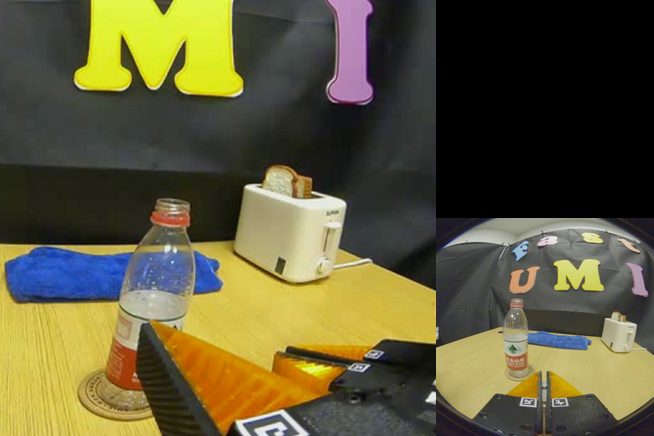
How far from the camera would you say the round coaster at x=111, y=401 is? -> about 13.1 inches
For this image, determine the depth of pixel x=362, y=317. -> about 24.2 inches
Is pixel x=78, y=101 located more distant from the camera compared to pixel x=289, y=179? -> no
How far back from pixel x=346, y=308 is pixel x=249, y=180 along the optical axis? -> about 9.2 inches
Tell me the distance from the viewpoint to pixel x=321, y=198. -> about 28.7 inches
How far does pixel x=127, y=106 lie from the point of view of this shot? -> about 28.3 inches
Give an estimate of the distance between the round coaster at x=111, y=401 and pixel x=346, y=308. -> about 17.2 inches
